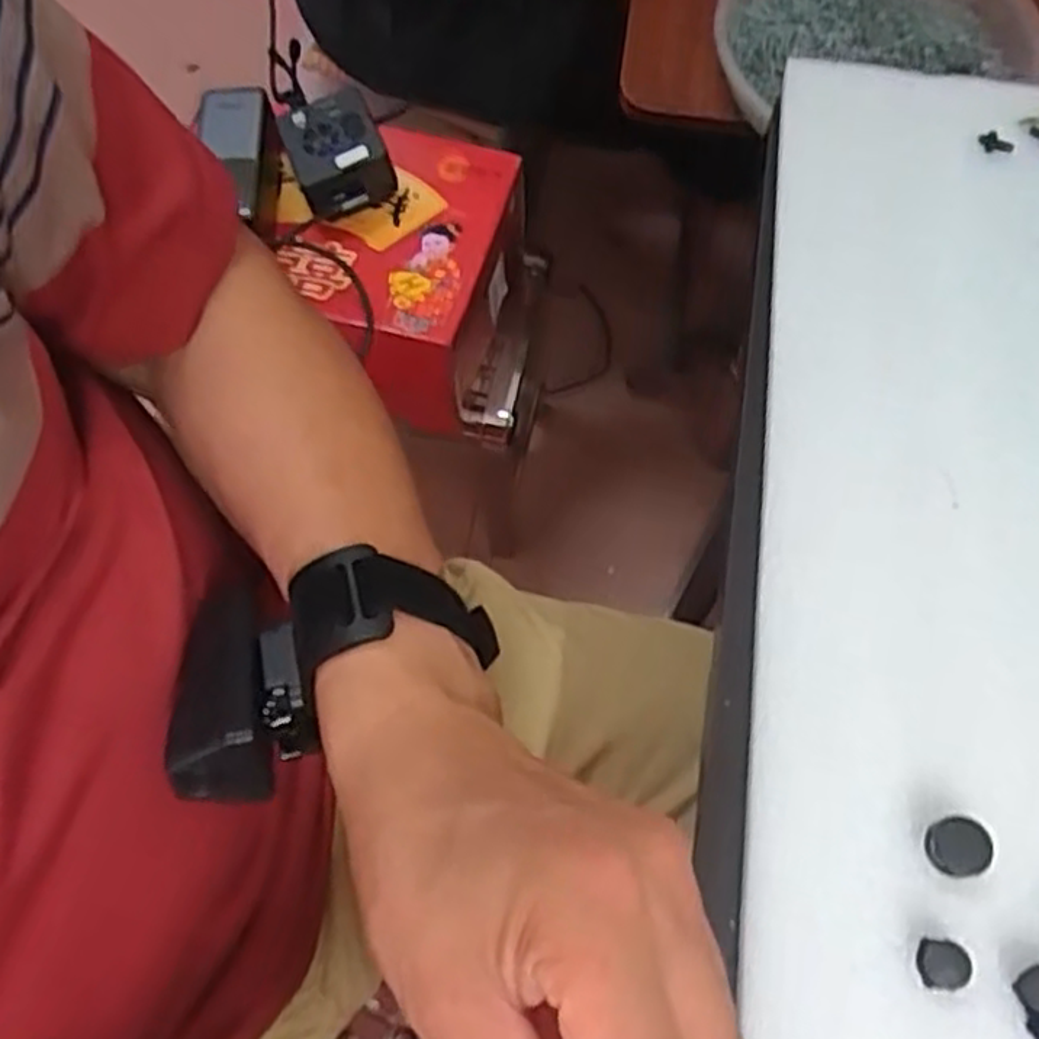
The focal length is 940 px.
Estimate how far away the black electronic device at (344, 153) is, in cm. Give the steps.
Endpoints: (315, 100), (360, 210)
Real span ≈ 9.4 cm
Span in pixels = √((360 − 315)² + (210 − 100)²) = 119 px
Distance = focal length × real span / span in pixels = 940 × 9.4 / 119 = 74.3 cm
